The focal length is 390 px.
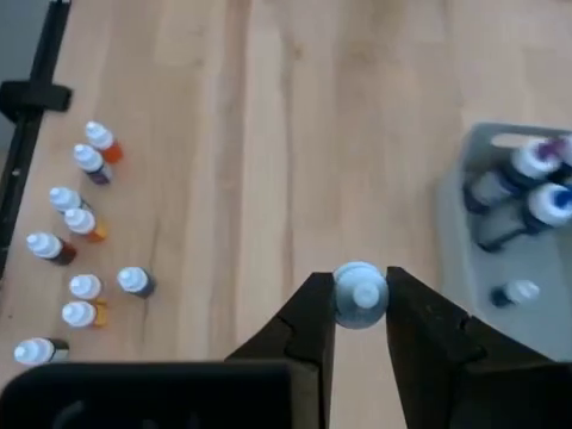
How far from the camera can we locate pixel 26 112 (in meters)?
0.374

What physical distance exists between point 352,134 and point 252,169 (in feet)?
0.357

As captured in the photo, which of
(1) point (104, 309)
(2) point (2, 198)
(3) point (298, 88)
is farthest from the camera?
(3) point (298, 88)

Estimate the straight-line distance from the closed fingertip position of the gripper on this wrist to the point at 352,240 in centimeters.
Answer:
24.6

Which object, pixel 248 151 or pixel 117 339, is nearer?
pixel 117 339

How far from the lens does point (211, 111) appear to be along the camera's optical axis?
0.387 metres

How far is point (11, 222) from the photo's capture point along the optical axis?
13.36 inches

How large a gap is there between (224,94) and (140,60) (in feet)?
0.304

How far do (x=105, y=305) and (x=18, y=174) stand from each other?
145mm

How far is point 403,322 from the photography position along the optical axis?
0.264 ft

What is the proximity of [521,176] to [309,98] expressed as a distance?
217 millimetres

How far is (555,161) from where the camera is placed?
27.1cm

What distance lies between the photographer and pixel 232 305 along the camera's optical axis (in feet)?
1.064

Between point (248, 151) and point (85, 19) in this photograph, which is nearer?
point (248, 151)

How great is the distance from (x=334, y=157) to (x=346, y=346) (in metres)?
0.177

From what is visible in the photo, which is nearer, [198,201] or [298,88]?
[198,201]

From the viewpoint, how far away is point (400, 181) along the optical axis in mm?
373

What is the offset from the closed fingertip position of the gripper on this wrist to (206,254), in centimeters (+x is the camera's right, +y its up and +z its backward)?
(-8.8, -1.5, -23.0)

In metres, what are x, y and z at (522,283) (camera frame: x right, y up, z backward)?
(0.197, -0.057, -0.301)

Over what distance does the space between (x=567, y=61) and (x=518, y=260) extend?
28.3cm

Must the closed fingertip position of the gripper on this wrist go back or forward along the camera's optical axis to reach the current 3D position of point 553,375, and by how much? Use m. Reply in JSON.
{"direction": "back", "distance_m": 0.072}

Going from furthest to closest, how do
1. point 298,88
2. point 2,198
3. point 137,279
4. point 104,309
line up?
point 298,88
point 2,198
point 104,309
point 137,279

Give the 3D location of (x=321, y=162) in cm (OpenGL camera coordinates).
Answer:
(3.5, 5.0, -37.5)

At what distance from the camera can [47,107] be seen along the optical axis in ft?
1.221

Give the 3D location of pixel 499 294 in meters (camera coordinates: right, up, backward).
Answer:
(0.193, -0.073, -0.329)

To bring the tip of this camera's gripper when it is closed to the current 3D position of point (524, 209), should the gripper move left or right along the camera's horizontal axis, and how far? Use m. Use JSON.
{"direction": "right", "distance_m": 0.167}

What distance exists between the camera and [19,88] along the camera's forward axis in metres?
0.373
